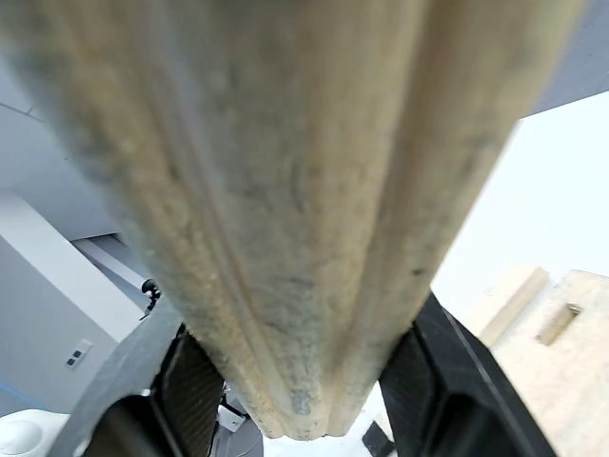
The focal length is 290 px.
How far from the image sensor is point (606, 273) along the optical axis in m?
0.245

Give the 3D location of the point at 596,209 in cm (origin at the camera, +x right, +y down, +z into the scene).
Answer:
(29.9, -3.7, 29.1)

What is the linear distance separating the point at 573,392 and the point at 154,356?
25.8 centimetres

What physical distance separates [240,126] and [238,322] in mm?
39

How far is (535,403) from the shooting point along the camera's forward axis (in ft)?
0.663

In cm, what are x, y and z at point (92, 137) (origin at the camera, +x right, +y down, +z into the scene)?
(-2.6, -1.3, 3.5)

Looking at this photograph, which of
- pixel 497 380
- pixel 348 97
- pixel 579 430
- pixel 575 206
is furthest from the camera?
pixel 575 206

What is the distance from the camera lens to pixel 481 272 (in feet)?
1.178

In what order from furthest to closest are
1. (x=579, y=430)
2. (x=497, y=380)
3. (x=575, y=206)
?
(x=575, y=206), (x=579, y=430), (x=497, y=380)

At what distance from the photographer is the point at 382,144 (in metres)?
0.037

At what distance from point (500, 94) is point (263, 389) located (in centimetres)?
8.0

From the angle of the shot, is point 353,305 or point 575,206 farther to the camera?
point 575,206

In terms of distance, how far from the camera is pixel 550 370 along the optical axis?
0.208 metres

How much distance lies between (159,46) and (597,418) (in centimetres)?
27.0

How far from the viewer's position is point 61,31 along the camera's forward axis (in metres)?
0.029

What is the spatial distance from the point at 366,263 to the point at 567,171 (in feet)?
1.461

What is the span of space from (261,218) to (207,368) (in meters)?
0.044

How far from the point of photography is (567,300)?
9.12 inches

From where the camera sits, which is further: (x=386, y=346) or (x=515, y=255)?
(x=515, y=255)

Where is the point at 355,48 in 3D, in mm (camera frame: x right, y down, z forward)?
(6, -21, 30)

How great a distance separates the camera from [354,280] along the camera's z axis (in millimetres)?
53

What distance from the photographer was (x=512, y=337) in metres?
0.248

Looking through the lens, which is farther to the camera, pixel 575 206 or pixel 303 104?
pixel 575 206
